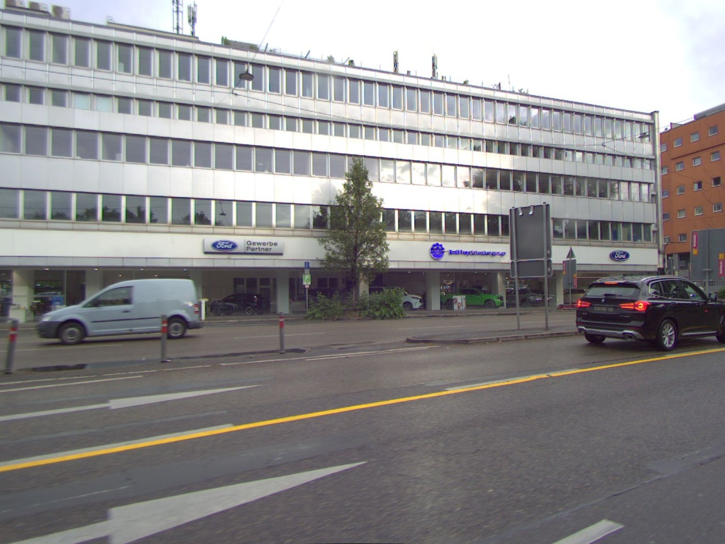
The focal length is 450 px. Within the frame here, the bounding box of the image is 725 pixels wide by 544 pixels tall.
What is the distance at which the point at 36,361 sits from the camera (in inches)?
349

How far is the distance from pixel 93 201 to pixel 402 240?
66.0 ft

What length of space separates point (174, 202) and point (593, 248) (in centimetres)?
3302

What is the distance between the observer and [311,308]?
88.6ft

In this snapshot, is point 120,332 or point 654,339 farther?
point 120,332

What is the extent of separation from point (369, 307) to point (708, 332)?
59.5ft

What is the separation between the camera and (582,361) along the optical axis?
8.12m

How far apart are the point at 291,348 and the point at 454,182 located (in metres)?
26.3

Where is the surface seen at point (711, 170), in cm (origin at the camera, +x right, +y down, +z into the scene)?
(5537, -1548, 7089)

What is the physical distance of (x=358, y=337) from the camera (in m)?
12.9

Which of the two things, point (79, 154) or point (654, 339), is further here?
point (79, 154)

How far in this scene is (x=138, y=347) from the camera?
1096cm

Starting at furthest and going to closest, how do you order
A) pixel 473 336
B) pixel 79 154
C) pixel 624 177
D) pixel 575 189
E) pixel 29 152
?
pixel 575 189 > pixel 624 177 > pixel 79 154 > pixel 29 152 > pixel 473 336

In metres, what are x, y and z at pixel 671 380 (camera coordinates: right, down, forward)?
(4.64, 1.56, 6.68)

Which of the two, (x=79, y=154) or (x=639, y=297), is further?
(x=79, y=154)

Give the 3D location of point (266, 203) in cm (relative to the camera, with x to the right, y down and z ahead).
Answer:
(-698, -477, 3237)

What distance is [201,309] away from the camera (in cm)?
1399

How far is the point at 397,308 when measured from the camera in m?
27.5

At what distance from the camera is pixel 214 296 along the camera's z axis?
1428 centimetres

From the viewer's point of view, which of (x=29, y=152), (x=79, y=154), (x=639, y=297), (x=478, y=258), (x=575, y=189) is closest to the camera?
(x=639, y=297)

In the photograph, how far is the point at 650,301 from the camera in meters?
9.71

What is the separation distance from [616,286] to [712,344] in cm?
260

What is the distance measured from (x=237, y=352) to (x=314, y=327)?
5951mm
